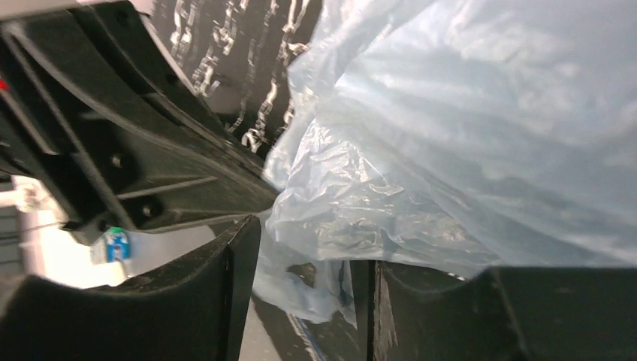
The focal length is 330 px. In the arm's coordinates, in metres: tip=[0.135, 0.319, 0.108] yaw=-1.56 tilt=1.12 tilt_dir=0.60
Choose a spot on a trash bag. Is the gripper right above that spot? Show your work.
Trash bag: pixel (452, 163)
Going straight down, the gripper lands at: (412, 207)
Error right in the image ≈ 0.060 m
Error up in the image ≈ 0.025 m
Image right, in the arm's axes = (cos(yaw), sin(yaw)) = (cos(-1.56), sin(-1.56)) = (0.011, -1.000)
Image up, in the arm's axes = (-sin(yaw), cos(yaw)) = (1.000, 0.011)
Move = error right * image right + error up * image up = 0.060 * (0.011, -1.000) + 0.025 * (1.000, 0.011) = (0.026, -0.060) m
Goal = tip + move = (0.135, 0.319) + (0.026, -0.060) = (0.161, 0.259) m
Distance to move = sqrt(0.026^2 + (-0.060)^2) = 0.065 m
Lined up (within 0.02 m)? 0.065 >= 0.02, so no
